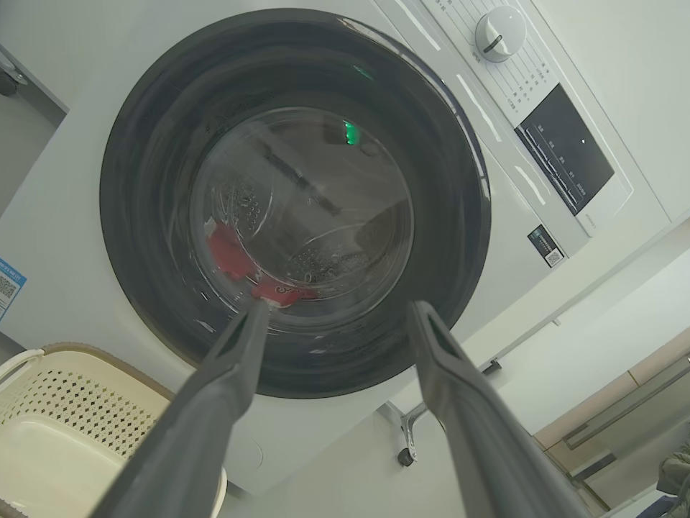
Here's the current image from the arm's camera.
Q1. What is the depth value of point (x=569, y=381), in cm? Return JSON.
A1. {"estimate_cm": 314.0}

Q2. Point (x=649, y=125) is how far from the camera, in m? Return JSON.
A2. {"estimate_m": 0.991}

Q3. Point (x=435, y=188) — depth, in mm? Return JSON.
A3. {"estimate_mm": 450}

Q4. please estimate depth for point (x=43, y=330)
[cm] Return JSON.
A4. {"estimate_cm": 52.0}

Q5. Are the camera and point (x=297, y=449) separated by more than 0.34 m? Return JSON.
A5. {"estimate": true}

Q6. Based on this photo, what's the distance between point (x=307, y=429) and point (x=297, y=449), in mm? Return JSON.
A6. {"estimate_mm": 52}

